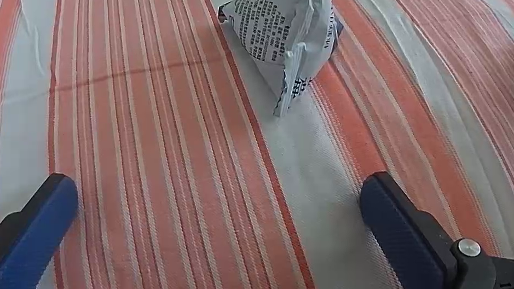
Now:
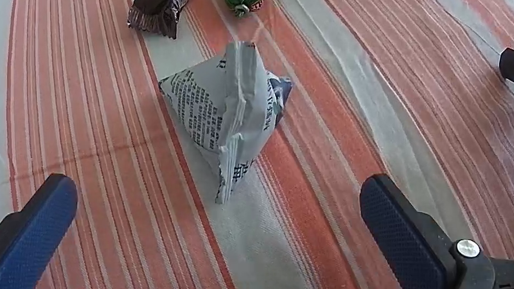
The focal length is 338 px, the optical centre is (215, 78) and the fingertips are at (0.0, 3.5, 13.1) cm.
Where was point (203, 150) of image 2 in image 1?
[263, 65]
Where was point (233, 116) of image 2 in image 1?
[301, 23]
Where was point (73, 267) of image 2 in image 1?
[110, 184]
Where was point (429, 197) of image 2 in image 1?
[469, 143]
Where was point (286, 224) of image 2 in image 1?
[340, 147]
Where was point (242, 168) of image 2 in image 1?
[301, 84]
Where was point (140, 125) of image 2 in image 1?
[196, 47]
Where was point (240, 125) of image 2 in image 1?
[306, 33]
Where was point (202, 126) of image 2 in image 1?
[266, 38]
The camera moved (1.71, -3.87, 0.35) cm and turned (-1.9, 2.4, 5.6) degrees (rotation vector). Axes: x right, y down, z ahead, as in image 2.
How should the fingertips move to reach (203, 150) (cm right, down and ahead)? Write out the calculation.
Match in image 1: (263, 65)
Lens distortion: small
Corrected for the turn = (263, 65) rotated by (1.9, -2.4, -5.6) degrees = (247, 50)
Shift in y = 50 − 150 = -100 px
Pixels from centre = 50 − 78 = -28 px
Depth = (focal length × move down − pixels from centre × move ahead) / shift = (338 × (-3.87) − (-28) × 0.35) / (-100) = (-1308.06 − (-9.8)) / (-100) = -1298.26 / (-100) = 13.0 cm
Right of the camera = (x − centre x) × depth / focal length = (203 − 215) × 13.0 / 338 = -0.5 cm
Down from the camera = (y − centre y) × depth / focal length = (150 − 78) × 13.0 / 338 = 2.8 cm
Offset = (right, down, depth) − fingertips = (-0.5, 2.8, 13.0) − (0.0, 3.5, 13.1) = (-0.5, -0.7, -0.1) cm
Between the fingers? yes
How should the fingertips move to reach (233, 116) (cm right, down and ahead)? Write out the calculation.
Match in image 1: (301, 23)
Lens distortion: small
Corrected for the turn = (301, 23) rotated by (1.9, -2.4, -5.6) degrees = (280, 5)
Shift in y = 5 − 116 = -111 px
Pixels from centre = 5 − 78 = -73 px
Depth = (focal length × move down − pixels from centre × move ahead) / shift = (338 × (-3.87) − (-73) × 0.35) / (-111) = (-1308.06 − (-25.55)) / (-111) = -1282.51 / (-111) = 11.6 cm
Right of the camera = (x − centre x) × depth / focal length = (233 − 215) × 11.6 / 338 = 0.6 cm
Down from the camera = (y − centre y) × depth / focal length = (116 − 78) × 11.6 / 338 = 1.3 cm
Offset = (right, down, depth) − fingertips = (0.6, 1.3, 11.6) − (0.0, 3.5, 13.1) = (0.6, -2.2, -1.5) cm
Between the fingers? no
